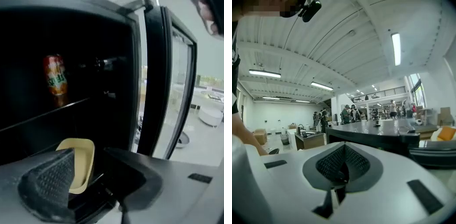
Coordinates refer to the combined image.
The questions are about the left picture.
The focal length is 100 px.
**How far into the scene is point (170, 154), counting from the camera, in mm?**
624 mm.

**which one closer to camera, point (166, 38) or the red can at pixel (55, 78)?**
Point (166, 38).

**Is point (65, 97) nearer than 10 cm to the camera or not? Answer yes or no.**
No.

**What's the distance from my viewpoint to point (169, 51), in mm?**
168 mm.

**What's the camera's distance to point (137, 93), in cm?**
23.4 cm.

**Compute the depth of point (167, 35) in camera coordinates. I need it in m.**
0.155 m.

